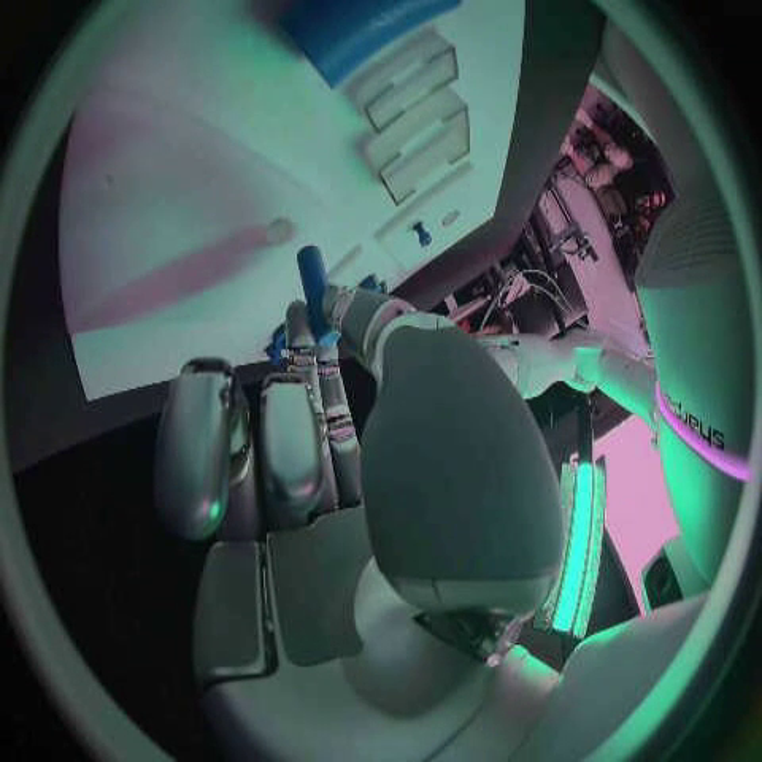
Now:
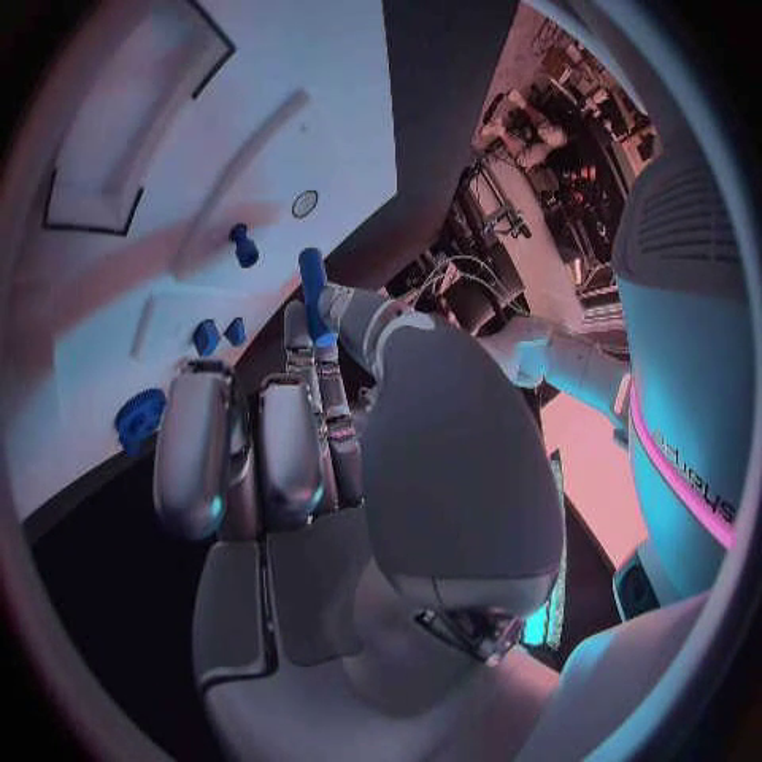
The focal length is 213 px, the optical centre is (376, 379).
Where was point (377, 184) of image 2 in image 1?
[484, 208]
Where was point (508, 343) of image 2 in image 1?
[567, 349]
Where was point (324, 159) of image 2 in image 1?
[466, 191]
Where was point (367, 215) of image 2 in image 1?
[472, 227]
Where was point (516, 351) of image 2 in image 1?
[573, 356]
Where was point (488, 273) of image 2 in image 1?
[554, 289]
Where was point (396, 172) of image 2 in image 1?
[496, 201]
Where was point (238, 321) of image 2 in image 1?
[384, 281]
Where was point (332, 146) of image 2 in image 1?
[471, 185]
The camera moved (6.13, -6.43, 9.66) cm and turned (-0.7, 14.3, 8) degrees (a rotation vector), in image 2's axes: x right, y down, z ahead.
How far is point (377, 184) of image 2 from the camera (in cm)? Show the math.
In image 1: (484, 208)
Lens distortion: too large to triangulate
Depth by eye ≈ 17.7 cm
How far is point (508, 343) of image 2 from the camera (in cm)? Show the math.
In image 1: (567, 349)
Lens distortion: too large to triangulate
Depth by eye ≈ 43.7 cm
